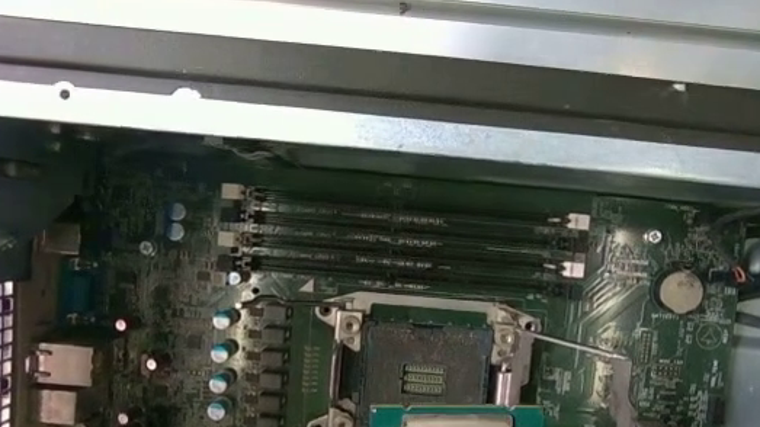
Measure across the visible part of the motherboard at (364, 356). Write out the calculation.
Actual size ≈ 28.9 cm
Edges: (94, 368), (731, 340)
Apparent size = √((731 - 94)² + (368 - 340)²) = 638 px
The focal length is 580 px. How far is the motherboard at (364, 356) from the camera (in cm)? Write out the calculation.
Distance = focal length · actual size / apparent size = 580 · 28.9 / 638 = 26.3 cm
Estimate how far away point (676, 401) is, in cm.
27.3
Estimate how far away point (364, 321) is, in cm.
26.4
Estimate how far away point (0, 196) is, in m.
0.179
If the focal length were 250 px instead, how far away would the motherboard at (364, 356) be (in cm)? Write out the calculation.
Distance = focal length · actual size / apparent size = 250 · 28.9 / 638 = 11.3 cm
